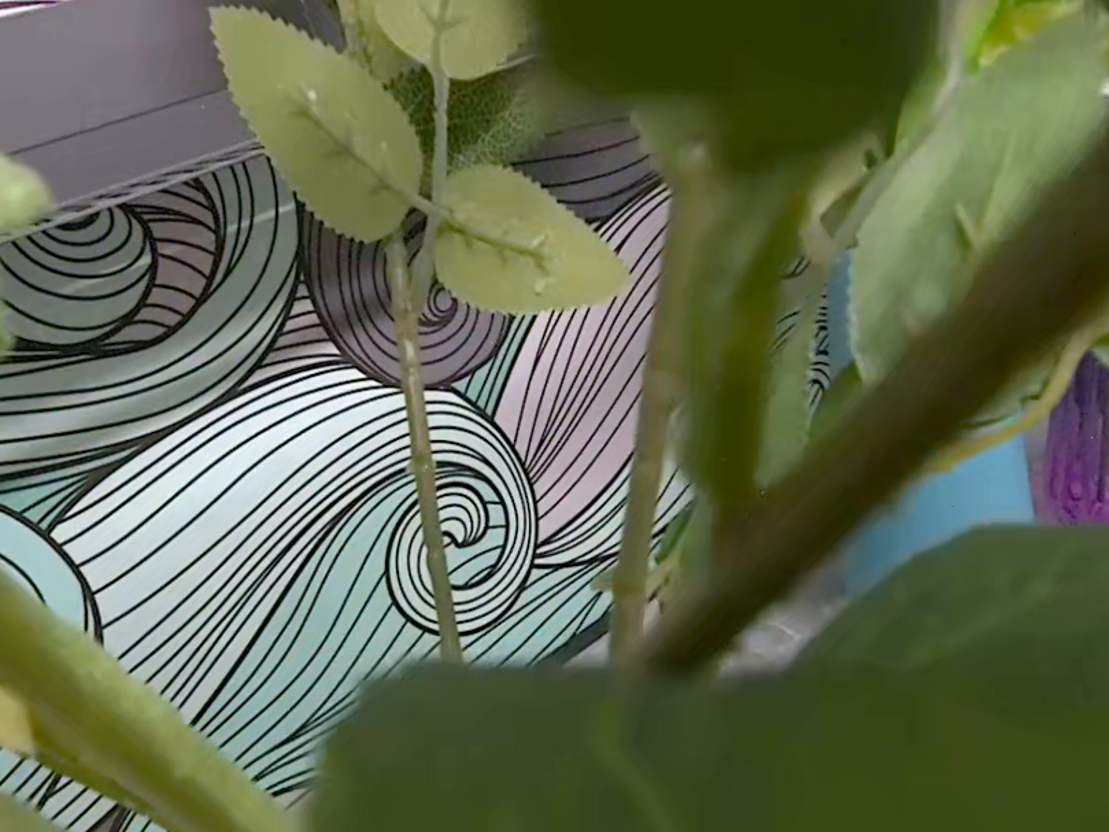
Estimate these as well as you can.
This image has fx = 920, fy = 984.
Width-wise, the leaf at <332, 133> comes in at 2.6 cm.
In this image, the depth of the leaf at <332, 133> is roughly 19.7 cm.
